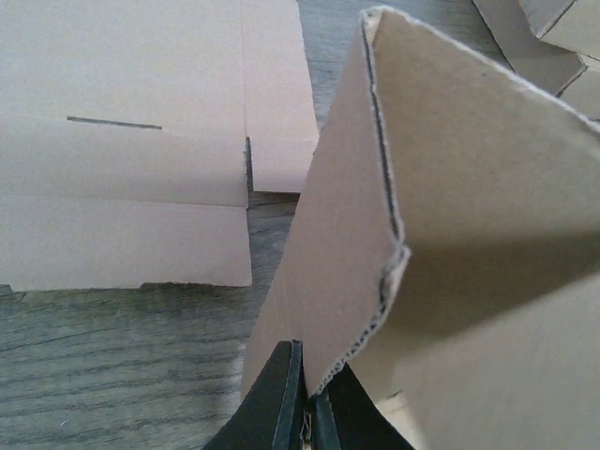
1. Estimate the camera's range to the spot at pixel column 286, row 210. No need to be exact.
Around 26 cm.
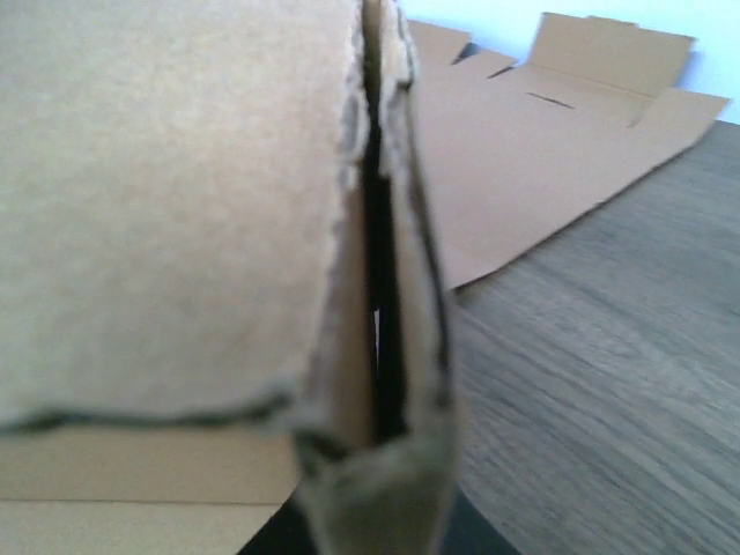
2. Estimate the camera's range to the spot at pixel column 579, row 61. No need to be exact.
Around 50 cm.
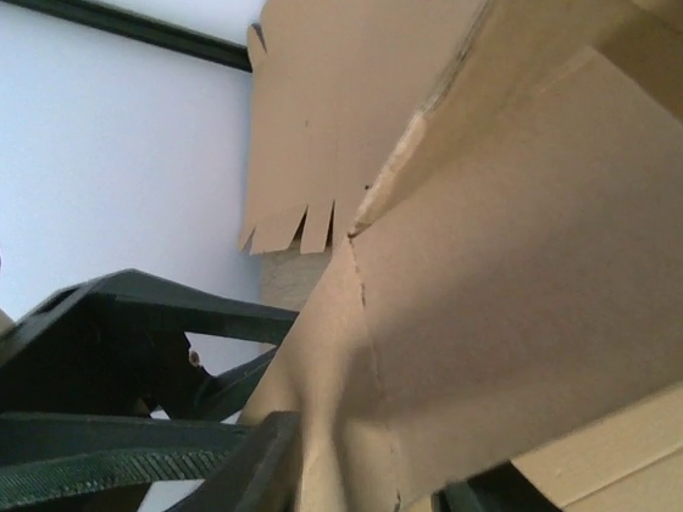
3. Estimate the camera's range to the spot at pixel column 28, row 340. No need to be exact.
Around 14 cm.
